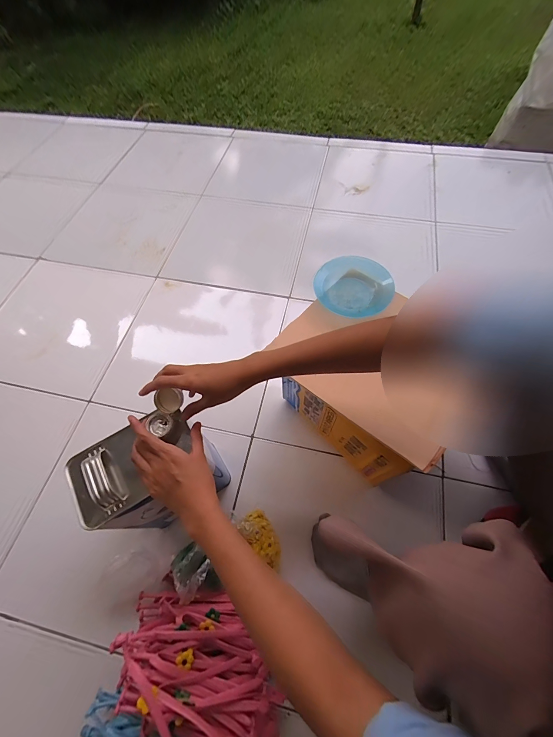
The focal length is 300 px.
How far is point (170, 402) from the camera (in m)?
0.43
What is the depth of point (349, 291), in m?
0.48
